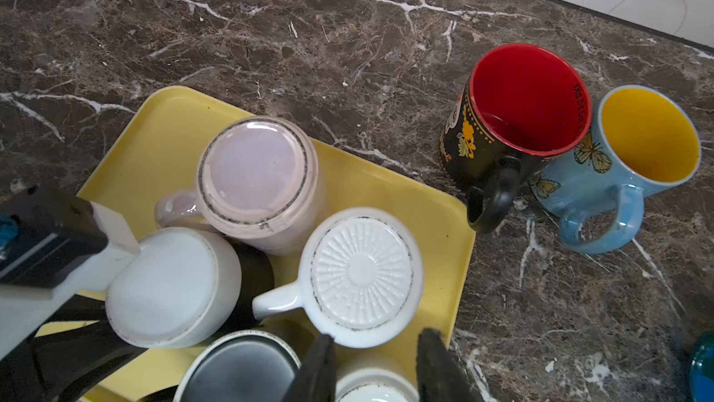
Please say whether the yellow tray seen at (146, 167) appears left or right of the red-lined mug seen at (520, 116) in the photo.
left
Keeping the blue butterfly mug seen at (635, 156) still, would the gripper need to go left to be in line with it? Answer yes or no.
no
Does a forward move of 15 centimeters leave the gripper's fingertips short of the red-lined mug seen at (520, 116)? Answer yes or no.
yes
